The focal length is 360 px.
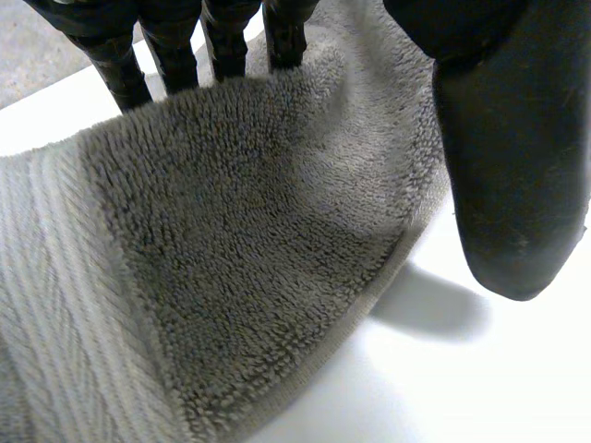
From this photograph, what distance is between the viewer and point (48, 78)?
578mm

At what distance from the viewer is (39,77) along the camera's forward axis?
0.570m

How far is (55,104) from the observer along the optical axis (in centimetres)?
52.5

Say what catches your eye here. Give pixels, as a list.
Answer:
- towel (250, 232)

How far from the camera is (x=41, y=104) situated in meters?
0.532

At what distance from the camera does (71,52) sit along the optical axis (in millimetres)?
588
